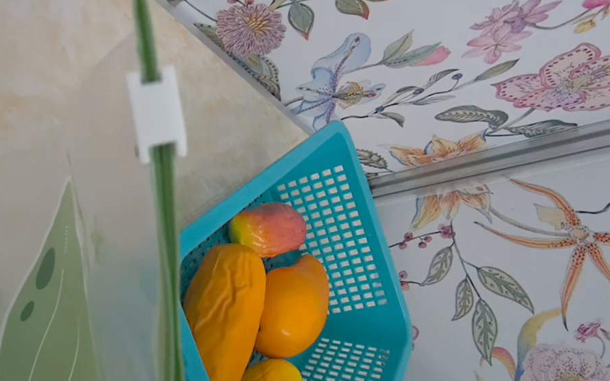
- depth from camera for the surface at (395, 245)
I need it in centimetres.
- Somewhere near 92.1 cm.
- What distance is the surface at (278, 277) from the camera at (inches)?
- Approximately 18.4 in.
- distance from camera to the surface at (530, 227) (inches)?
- 32.9 in, roughly.
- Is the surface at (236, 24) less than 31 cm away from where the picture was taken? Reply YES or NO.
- NO.
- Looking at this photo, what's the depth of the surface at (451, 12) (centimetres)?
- That's 57.7 cm.
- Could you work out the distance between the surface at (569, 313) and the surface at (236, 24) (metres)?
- It's about 0.607 m.
